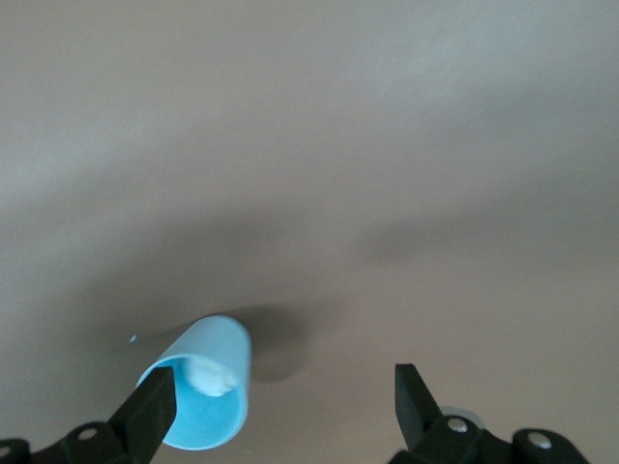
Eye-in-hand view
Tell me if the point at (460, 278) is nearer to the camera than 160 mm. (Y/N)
N
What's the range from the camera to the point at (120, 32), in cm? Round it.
27 cm
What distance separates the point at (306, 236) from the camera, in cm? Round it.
31 cm
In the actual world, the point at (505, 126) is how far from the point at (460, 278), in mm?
128 mm
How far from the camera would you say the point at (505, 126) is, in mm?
289 mm
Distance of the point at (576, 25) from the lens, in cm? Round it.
27 cm
